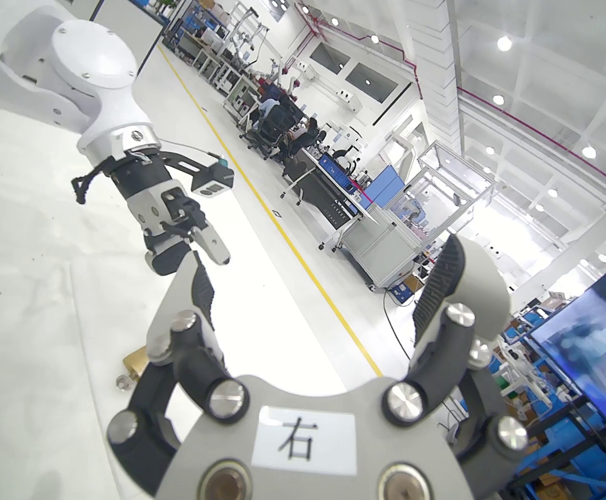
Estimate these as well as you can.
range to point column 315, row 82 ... 6.30 meters
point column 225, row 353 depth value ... 0.39 meters
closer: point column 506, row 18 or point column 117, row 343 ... point column 117, row 343
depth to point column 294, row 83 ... 6.02 meters
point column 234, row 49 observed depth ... 5.09 meters
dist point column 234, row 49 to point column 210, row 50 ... 0.58 meters
